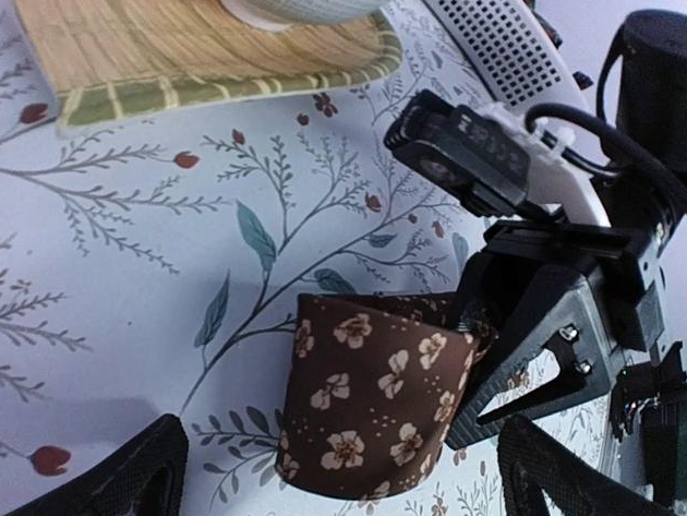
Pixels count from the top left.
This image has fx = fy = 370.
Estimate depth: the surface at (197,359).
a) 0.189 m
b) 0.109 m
b
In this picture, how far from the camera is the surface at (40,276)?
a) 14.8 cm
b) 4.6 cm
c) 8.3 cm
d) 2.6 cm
c
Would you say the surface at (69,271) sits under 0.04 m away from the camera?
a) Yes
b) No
b
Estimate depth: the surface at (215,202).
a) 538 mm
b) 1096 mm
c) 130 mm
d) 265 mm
c
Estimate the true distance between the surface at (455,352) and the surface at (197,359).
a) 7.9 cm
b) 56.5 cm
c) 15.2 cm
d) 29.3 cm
a
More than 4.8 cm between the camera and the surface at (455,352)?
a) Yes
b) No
a
